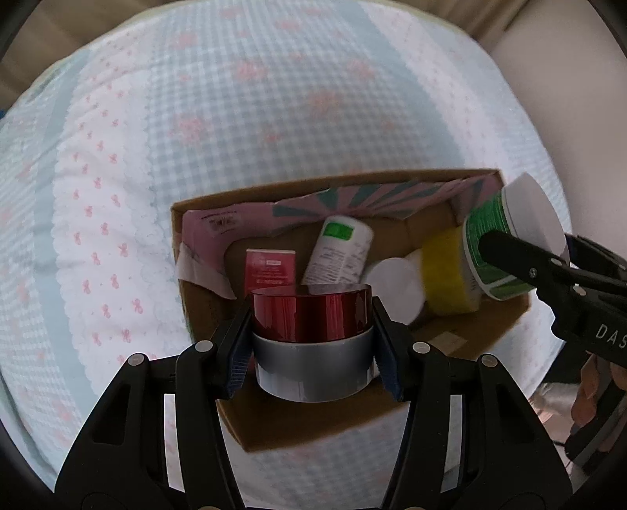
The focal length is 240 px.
Where in the image can you see a white bottle?

[339, 255]

How far back from the lens is pixel [469, 163]? No need to be exact.

305 millimetres.

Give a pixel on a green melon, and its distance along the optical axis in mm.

Not in this picture.

Estimate the real-world distance between pixel [166, 104] and pixel [406, 193]. No need to be exact.

293 millimetres.

